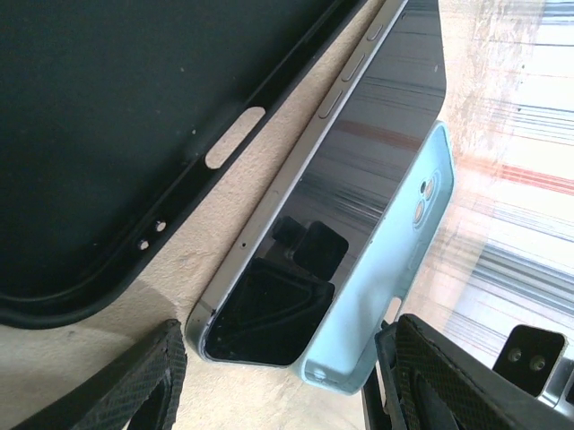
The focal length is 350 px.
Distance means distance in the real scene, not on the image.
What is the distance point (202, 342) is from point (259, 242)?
0.106 ft

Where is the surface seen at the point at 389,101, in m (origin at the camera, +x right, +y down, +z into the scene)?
(0.040, -0.042, 0.131)

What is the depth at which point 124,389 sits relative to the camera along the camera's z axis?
0.211 ft

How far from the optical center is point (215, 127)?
3.09 inches

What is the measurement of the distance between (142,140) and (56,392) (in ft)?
0.19

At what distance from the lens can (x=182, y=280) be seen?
0.299 ft

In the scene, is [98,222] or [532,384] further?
[532,384]

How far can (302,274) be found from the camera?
0.421 ft

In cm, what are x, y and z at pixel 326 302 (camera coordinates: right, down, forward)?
(1.9, 3.9, 15.2)

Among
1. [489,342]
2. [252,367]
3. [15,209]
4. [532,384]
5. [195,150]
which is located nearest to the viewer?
[15,209]

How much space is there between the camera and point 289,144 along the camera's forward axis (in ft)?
0.35

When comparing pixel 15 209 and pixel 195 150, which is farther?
pixel 195 150

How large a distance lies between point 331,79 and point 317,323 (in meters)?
0.10

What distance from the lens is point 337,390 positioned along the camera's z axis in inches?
7.81

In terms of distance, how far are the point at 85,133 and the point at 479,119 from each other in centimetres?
31.4

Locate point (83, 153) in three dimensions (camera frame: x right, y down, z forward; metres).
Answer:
(-0.034, -0.010, 0.058)

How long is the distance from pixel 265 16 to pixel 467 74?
0.20 m

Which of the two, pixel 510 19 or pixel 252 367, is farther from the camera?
pixel 510 19

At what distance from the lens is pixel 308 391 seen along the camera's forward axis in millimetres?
198

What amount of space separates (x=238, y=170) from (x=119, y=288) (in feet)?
0.14

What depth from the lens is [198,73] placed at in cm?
6.9

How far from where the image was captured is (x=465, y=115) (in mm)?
254

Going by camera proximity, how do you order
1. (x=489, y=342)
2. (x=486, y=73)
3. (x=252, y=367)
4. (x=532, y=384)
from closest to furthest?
(x=252, y=367)
(x=532, y=384)
(x=486, y=73)
(x=489, y=342)
